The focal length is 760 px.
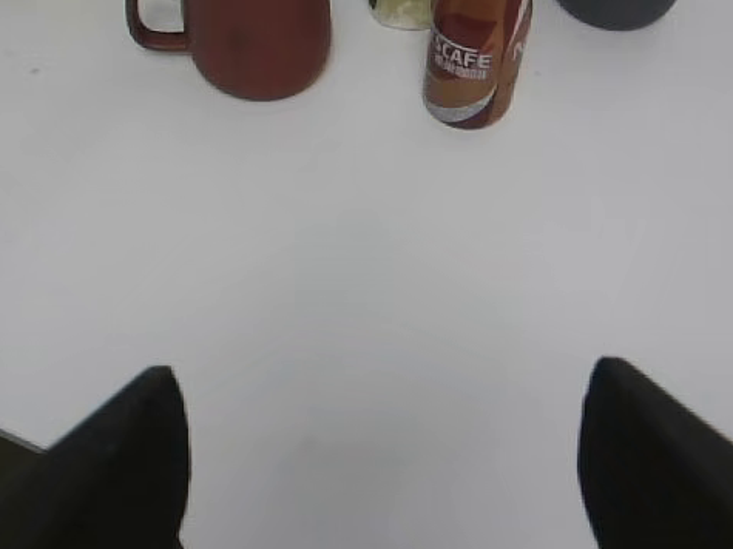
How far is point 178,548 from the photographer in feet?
1.066

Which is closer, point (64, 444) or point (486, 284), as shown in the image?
point (64, 444)

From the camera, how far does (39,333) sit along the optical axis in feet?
1.243

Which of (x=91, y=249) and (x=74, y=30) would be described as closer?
(x=91, y=249)

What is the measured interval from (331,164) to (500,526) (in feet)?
0.726

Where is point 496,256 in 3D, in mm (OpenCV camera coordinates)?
(71, -10, 409)

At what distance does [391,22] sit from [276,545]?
341mm

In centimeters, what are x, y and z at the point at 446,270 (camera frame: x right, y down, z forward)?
(4.3, -0.2, 40.3)

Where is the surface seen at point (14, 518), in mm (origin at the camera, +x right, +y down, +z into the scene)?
(-36, 25, 80)

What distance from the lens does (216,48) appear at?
0.434 metres

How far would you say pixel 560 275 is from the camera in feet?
1.325

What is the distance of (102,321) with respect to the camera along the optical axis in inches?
15.06

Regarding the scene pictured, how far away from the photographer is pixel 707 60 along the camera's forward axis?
0.500m

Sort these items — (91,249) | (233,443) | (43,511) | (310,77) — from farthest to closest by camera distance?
(310,77) → (91,249) → (233,443) → (43,511)

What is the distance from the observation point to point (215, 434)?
13.88 inches

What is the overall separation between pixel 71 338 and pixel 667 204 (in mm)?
330

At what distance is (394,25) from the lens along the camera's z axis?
0.507m

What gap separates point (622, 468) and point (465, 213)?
330 millimetres

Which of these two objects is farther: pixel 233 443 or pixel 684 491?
pixel 233 443

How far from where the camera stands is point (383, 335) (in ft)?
1.251

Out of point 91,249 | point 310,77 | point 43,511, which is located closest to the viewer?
point 43,511

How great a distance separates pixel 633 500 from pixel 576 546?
0.253 m

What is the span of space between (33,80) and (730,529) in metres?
0.485
